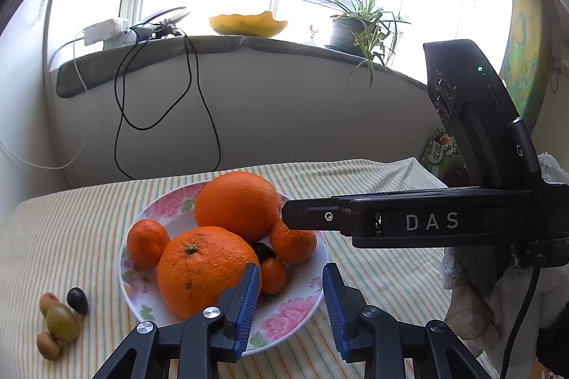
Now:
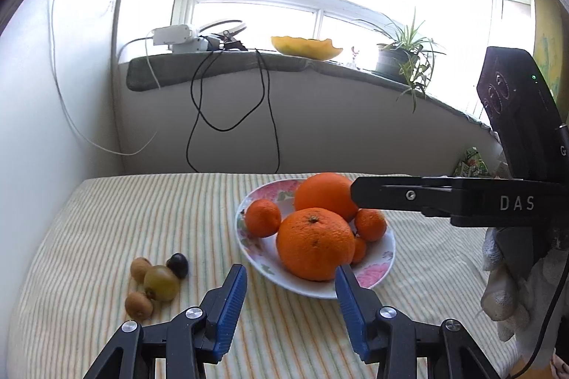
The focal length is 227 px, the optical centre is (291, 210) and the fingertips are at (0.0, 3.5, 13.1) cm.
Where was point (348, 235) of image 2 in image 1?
[244, 267]
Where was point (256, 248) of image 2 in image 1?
[142, 283]
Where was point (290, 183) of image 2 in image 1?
[199, 187]
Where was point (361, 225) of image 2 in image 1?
[276, 244]
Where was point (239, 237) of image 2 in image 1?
[122, 270]
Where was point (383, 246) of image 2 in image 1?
[311, 270]
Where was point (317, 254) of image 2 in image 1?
[192, 301]
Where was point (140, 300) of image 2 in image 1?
[45, 342]
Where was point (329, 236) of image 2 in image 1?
[207, 275]
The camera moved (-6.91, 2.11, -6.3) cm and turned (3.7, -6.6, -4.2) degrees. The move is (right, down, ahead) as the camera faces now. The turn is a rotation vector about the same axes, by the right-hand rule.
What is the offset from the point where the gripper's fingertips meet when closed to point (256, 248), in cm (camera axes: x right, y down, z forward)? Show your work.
In image 1: (142, 283)
Lens distortion: too large to triangulate
Depth by eye ≈ 21.4 cm
Right of the camera = (x - centre x) × depth / focal length = (256 - 291) × 21.4 / 227 = -3.3 cm
Down from the camera = (y - centre y) × depth / focal length = (248 - 210) × 21.4 / 227 = 3.6 cm
Offset = (right, down, depth) - fingertips = (-3.3, 3.6, 21.4) - (0.0, 3.5, 13.1) = (-3.3, 0.1, 8.3) cm
If I closed now, would that point be between the fingertips? no
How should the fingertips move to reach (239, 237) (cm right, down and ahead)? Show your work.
In image 1: (122, 270)
Lens distortion: too large to triangulate
Depth by eye ≈ 21.0 cm
Right of the camera = (x - centre x) × depth / focal length = (239 - 291) × 21.0 / 227 = -4.8 cm
Down from the camera = (y - centre y) × depth / focal length = (237 - 210) × 21.0 / 227 = 2.5 cm
Offset = (right, down, depth) - fingertips = (-4.8, 2.5, 21.0) - (0.0, 3.5, 13.1) = (-4.8, -1.0, 7.9) cm
If I closed now, would that point be between the fingertips? no
